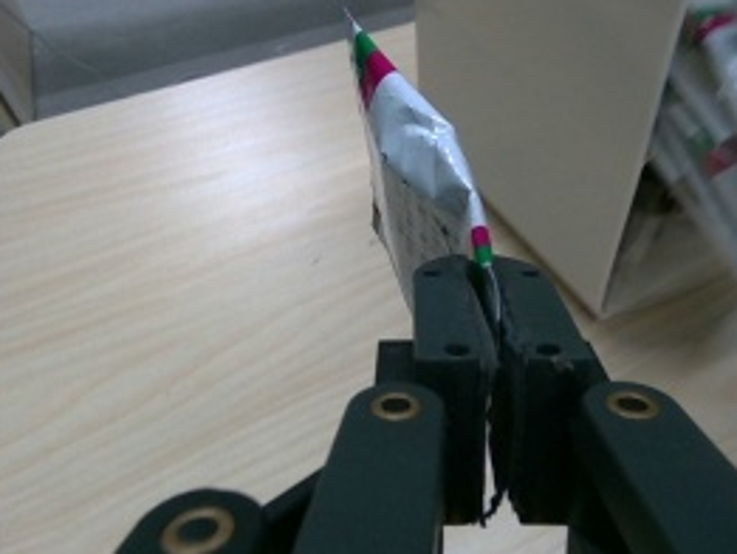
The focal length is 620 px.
Operator: Tell me if the sachet located at (422, 179) is farther away than point (35, 340).
Robot: nope
Operator: Can you tell how far point (424, 476) is from the camera?
Robot: about 2.3 inches
Operator: What's the depth of point (258, 493) in this frame?
Robot: about 9.4 inches
Operator: Please verify whether the lens is less than 7 inches from point (351, 349).
Robot: nope
Operator: what is distance of point (29, 484) to the camera
Robot: about 9.8 inches
Operator: What's the spatial distance between the sachet located at (422, 179) and point (351, 349)?
Robot: about 6.5 inches
Operator: Compute the depth of point (520, 227) in camera coordinates.
Robot: about 11.1 inches
Operator: Check: point (24, 9) nearer than 130 inches to camera?
Robot: yep
